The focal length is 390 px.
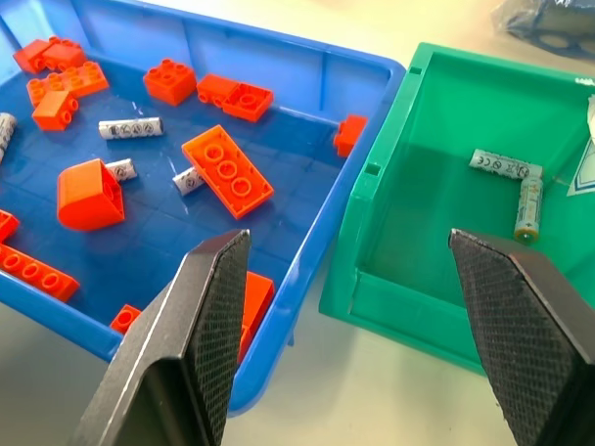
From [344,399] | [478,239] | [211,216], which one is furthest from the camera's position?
[211,216]

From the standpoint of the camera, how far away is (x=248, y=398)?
0.134 metres

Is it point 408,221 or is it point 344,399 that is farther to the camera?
point 408,221

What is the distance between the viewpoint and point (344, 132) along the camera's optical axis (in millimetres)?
279

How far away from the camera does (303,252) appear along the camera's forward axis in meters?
0.169

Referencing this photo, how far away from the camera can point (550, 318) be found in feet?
0.203

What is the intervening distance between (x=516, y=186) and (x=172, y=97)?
270 mm

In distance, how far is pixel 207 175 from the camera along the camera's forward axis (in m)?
0.251

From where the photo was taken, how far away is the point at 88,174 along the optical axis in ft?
0.775

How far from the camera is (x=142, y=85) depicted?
0.338m

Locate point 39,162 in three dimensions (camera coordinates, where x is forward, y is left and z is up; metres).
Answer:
(0.284, 0.193, 0.045)

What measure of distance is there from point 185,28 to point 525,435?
1.058 feet

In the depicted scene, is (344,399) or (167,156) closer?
(344,399)

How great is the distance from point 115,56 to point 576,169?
1.236 ft

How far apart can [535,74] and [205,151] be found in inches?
8.17

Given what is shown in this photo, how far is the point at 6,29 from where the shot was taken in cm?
33.2

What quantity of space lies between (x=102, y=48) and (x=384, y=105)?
277mm

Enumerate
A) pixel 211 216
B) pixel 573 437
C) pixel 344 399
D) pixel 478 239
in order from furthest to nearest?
pixel 211 216 → pixel 344 399 → pixel 478 239 → pixel 573 437

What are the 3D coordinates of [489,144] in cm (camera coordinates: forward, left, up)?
(26.7, -13.4, 5.5)

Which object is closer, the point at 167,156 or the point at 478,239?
the point at 478,239

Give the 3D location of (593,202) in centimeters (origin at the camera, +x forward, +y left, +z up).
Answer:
(20.1, -15.5, 1.1)

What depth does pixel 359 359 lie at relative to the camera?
198 mm

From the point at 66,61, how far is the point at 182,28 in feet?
0.411
